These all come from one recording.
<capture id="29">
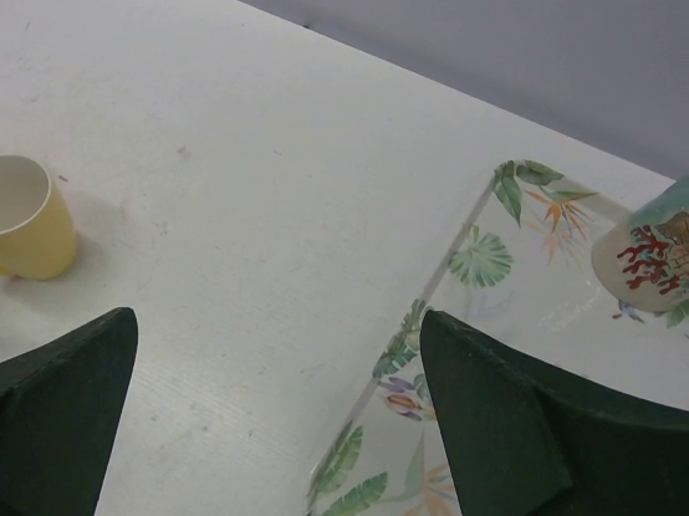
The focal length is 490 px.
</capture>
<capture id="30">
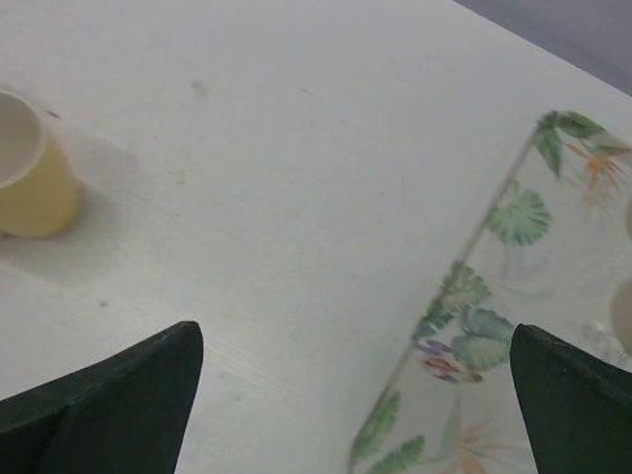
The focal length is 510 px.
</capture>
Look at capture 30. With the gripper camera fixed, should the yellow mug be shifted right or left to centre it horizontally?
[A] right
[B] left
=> A
